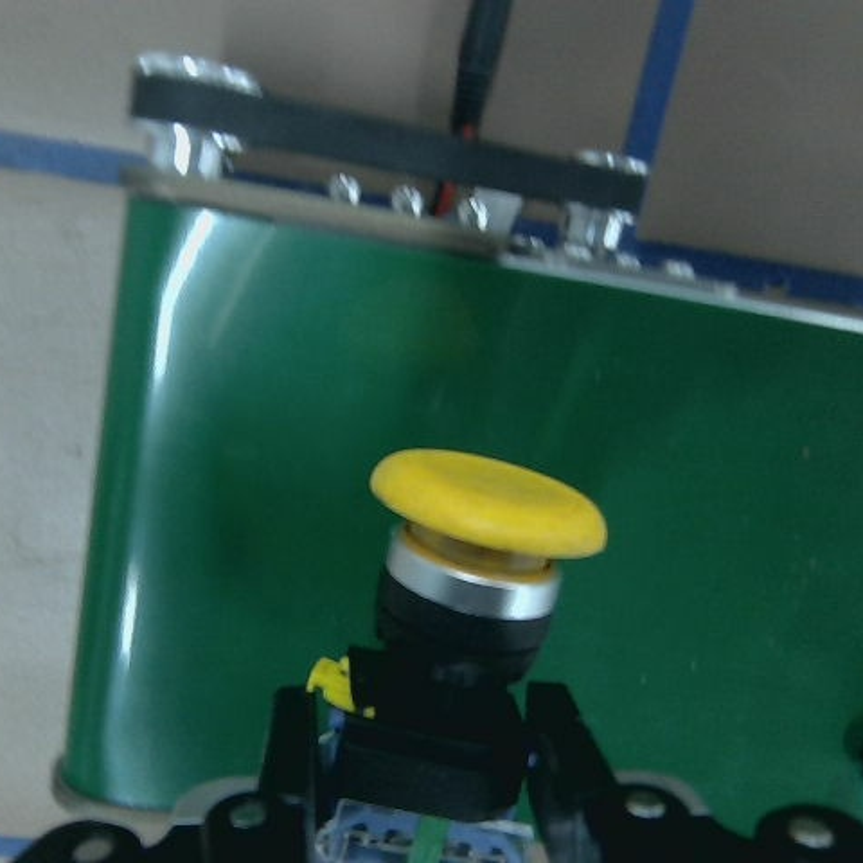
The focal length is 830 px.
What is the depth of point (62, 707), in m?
0.281
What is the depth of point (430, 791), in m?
0.122
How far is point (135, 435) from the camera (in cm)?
18.1
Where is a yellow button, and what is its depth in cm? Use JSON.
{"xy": [475, 498], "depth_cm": 14.1}
